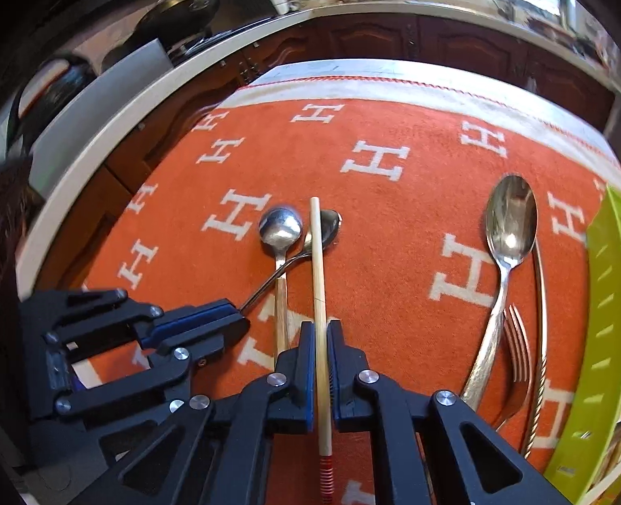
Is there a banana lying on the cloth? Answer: No, there is no banana on the cloth.
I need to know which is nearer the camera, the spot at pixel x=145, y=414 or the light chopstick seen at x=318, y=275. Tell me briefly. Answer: The spot at pixel x=145, y=414, it seems.
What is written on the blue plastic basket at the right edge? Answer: The plastic basket at the right edge is green, not blue, and no writing can be seen on it.
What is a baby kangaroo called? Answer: A joey
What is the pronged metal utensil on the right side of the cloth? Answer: Fork
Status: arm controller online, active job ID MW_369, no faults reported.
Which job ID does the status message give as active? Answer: The active job ID is MW_369.
